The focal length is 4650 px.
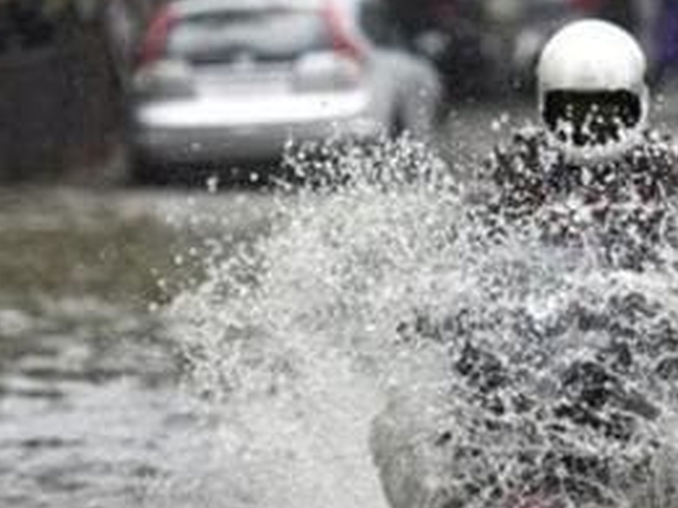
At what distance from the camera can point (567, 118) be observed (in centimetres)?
1133

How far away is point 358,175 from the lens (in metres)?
12.5

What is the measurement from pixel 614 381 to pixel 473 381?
33 centimetres

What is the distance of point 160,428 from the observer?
679 inches

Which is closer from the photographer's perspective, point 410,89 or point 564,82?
point 564,82

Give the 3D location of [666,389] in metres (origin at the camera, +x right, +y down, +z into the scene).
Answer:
(0.77, 0.32, 10.87)

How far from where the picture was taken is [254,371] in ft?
43.4

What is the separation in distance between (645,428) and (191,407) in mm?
7275

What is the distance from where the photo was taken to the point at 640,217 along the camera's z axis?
11082 mm

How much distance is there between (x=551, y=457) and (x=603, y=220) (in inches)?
29.0

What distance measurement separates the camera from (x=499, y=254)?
11.0 meters

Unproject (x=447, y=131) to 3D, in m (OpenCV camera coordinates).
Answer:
(0.93, -1.05, 39.78)

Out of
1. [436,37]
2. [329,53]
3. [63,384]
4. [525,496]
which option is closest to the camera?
[525,496]

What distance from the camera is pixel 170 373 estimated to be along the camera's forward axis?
19450 mm

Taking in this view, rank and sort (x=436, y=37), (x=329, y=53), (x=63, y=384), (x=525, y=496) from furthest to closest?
(x=436, y=37), (x=329, y=53), (x=63, y=384), (x=525, y=496)

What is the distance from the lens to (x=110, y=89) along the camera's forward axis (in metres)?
40.5

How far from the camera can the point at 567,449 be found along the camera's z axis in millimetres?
10603

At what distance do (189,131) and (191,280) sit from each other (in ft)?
29.5

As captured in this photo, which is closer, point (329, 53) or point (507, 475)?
point (507, 475)

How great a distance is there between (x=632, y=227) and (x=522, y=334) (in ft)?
1.43

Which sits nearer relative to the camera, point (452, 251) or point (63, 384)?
point (452, 251)

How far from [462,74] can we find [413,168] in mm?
35843

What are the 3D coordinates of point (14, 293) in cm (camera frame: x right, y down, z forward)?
(-169, 20, 2431)
